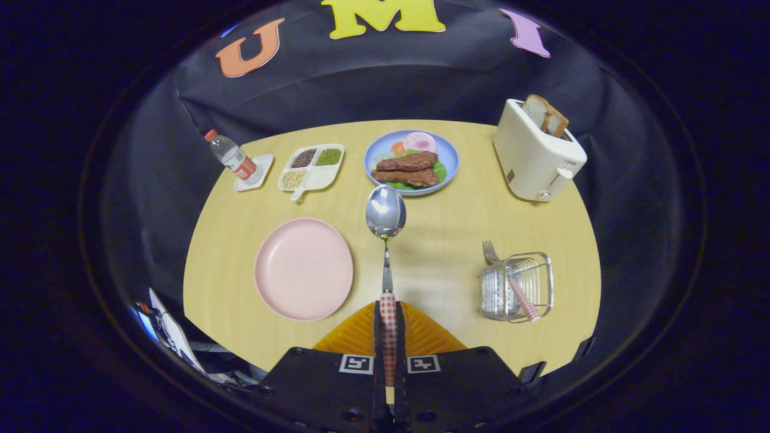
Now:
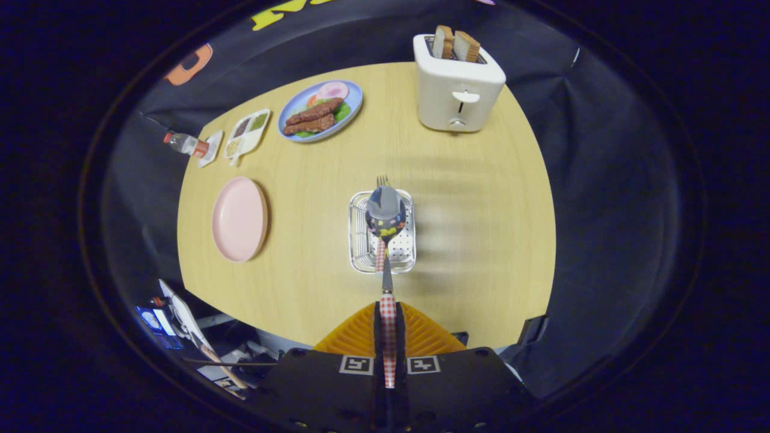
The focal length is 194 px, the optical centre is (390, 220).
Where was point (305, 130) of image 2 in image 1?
[405, 181]
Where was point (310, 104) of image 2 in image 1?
[396, 151]
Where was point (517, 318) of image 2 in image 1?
[573, 347]
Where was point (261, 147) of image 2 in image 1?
[335, 187]
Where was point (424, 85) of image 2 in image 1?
[533, 159]
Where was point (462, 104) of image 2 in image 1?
[555, 179]
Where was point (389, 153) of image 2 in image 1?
[489, 218]
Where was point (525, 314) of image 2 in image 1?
[577, 343]
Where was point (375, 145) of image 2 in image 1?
[476, 209]
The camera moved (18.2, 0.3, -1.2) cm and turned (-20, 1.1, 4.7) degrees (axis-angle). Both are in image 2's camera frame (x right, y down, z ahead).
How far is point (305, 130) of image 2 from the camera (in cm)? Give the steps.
In image 1: (405, 181)
Lens distortion: too large to triangulate
Depth by eye: about 32.7 cm
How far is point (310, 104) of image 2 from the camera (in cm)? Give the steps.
In image 1: (396, 151)
Lens distortion: too large to triangulate
Depth by eye: about 35.2 cm
